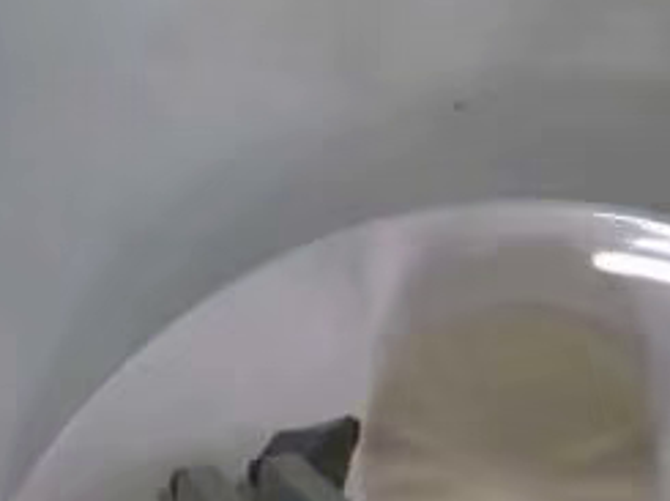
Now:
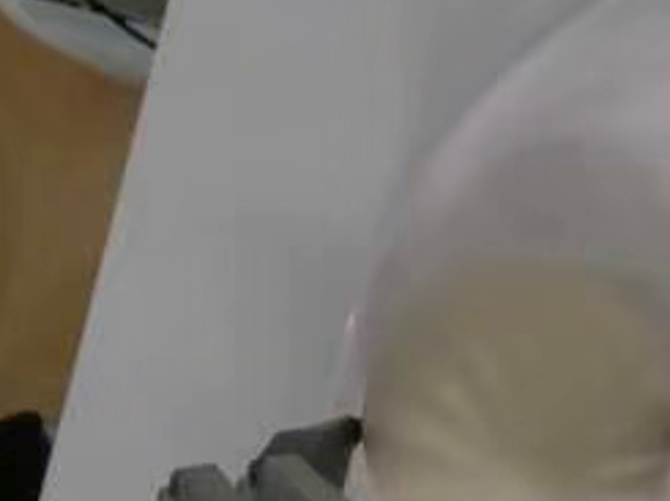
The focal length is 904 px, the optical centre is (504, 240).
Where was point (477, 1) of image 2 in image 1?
[74, 312]
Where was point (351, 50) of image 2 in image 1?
out of view
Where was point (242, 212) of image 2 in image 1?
out of view
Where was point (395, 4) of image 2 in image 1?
out of view
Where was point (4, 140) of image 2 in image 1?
out of view
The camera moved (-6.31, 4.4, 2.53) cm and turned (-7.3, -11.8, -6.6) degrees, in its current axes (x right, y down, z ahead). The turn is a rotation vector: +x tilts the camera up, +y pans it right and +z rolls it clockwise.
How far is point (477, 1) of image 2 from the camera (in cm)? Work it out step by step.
Match in image 1: (74, 312)
Lens distortion: small
Without the rotation = (74, 312) rotated by (7.3, 11.8, 6.6) degrees = (286, 159)
Parallax in x = 286 - 477 = -191 px
Pixels from centre = 286 - 504 = -218 px
Depth = (focal length * move right - pixels from centre * move ahead) / parallax = (904 * (-6.31) - (-218) * 2.53) / (-191) = (-5704.24 - (-551.54)) / (-191) = -5152.7 / (-191) = 27.0 cm
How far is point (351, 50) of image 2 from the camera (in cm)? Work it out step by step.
Match in image 1: out of view, so can't triangulate
Depth by eye: about 27.2 cm
